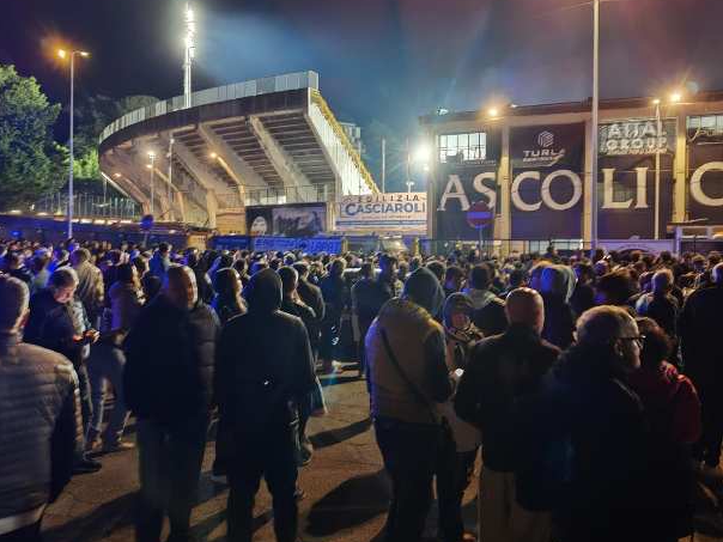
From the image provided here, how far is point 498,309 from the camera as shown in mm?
4072

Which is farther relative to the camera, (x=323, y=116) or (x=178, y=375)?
(x=323, y=116)

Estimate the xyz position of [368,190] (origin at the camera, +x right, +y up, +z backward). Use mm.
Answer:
(515, 6049, -41741)

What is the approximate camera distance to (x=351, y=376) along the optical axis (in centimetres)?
944

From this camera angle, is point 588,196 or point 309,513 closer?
point 309,513

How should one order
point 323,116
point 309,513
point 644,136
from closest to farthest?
point 309,513 < point 644,136 < point 323,116

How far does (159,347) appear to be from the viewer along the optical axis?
3.66 meters

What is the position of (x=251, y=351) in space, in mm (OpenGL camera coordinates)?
(-677, -496, -3493)

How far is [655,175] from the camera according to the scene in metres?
28.6

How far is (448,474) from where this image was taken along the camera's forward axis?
12.4ft

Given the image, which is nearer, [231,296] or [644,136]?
[231,296]

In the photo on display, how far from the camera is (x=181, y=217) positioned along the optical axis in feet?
172

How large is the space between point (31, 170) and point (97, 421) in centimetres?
4085

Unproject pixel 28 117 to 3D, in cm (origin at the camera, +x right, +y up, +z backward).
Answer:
(-2443, 1126, -4147)

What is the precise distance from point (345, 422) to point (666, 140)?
28.3 m

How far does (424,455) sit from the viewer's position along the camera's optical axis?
3.39 m

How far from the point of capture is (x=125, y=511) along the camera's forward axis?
188 inches

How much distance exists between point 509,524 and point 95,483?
4.02 meters

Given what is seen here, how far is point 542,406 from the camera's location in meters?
2.50

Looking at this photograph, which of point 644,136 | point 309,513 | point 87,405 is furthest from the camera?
point 644,136

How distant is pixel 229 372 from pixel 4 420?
1.32 meters

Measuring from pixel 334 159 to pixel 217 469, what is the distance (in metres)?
35.1

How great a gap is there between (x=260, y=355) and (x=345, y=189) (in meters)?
35.6
